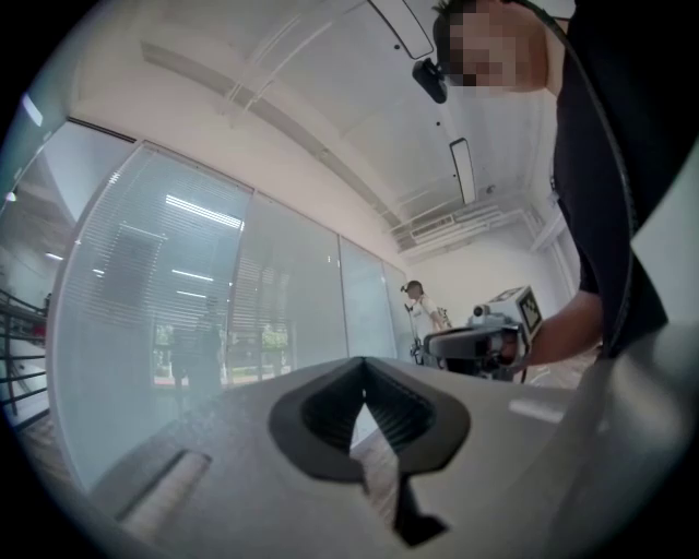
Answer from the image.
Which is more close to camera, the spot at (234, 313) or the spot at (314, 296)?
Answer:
Closer: the spot at (234, 313)
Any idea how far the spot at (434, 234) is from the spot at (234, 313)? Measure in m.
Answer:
The distance is about 3.14 m.
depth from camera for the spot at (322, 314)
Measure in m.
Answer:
The depth is 1.43 m.
